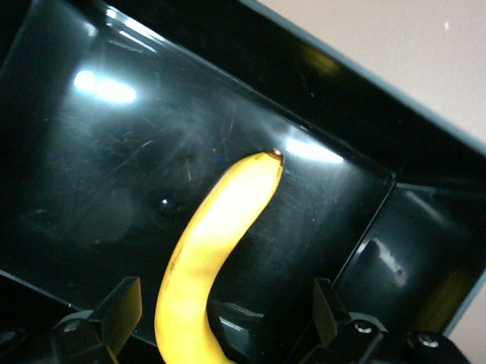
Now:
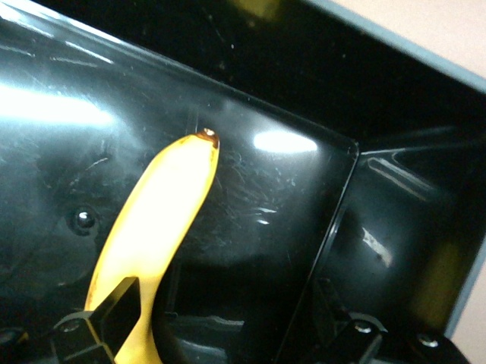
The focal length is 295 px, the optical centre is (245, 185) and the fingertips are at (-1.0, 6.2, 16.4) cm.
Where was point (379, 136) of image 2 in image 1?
[414, 174]
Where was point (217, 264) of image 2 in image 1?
[263, 256]
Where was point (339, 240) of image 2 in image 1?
[366, 252]
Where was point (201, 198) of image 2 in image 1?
[264, 204]
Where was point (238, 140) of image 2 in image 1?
[296, 159]
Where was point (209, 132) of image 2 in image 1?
[277, 151]
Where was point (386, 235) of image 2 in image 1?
[408, 255]
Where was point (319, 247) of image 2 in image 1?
[348, 256]
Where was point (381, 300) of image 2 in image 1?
[395, 307]
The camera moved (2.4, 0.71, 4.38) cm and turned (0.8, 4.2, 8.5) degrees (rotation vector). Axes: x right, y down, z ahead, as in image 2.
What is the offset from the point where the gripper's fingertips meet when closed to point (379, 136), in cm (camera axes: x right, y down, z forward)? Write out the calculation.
In image 1: (414, 174)
Lens distortion: small
Corrected for the turn = (414, 174) rotated by (-0.8, -4.2, -8.5) degrees = (383, 156)
Parallax in y = 156 - 136 = 20 px
Pixels from centre = 156 - 185 = -29 px
Depth = (focal length * move down - pixels from centre * move ahead) / parallax = (295 * 0.71 - (-29) * 4.38) / 20 = (209.45 - (-127.02)) / 20 = 336.47 / 20 = 16.8 cm
Right of the camera = (x - centre x) * depth / focal length = (379 - 245) * 16.8 / 295 = 7.6 cm
Down from the camera = (y - centre y) * depth / focal length = (136 - 185) * 16.8 / 295 = -2.8 cm
Offset = (right, down, depth) - fingertips = (7.6, -2.8, 16.8) - (-1.0, 6.2, 16.4) = (8.6, -9.0, 0.4) cm
Would the fingertips close on that exact spot? no
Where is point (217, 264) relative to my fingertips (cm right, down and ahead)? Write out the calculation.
In image 1: (263, 256)
Lens distortion: small
Corrected for the turn = (263, 256) rotated by (-0.8, -4.2, -8.5) degrees = (252, 258)
Parallax in x = 252 - 217 = 35 px
Pixels from centre = 252 - 245 = 7 px
Depth = (focal length * move right - pixels from centre * move ahead) / parallax = (295 * 2.4 - 7 * 4.38) / 35 = (708 - 30.66) / 35 = 677.34 / 35 = 19.4 cm
Right of the camera = (x - centre x) * depth / focal length = (217 - 245) * 19.4 / 295 = -1.8 cm
Down from the camera = (y - centre y) * depth / focal length = (264 - 185) * 19.4 / 295 = 5.2 cm
Offset = (right, down, depth) - fingertips = (-1.8, 5.2, 19.4) - (-1.0, 6.2, 16.4) = (-0.8, -1.0, 3.0) cm
Would the fingertips close on that exact spot? no
